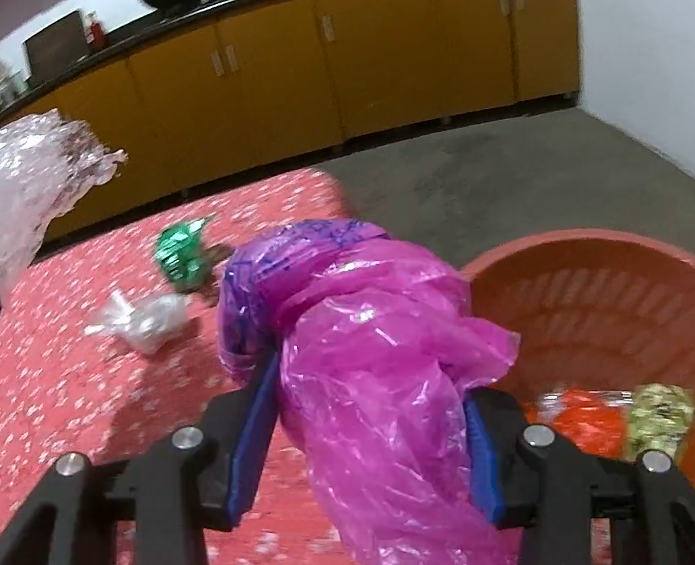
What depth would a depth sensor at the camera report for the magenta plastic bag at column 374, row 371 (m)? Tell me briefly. The magenta plastic bag at column 374, row 371 sits about 0.096 m away.
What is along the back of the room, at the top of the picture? It is a row of brown cabinets under a dark countertop.
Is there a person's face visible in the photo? No, there is no face visible in the photo.
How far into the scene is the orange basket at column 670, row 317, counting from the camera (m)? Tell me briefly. That's 0.278 m.
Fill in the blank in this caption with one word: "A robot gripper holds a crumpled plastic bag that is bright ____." Pink
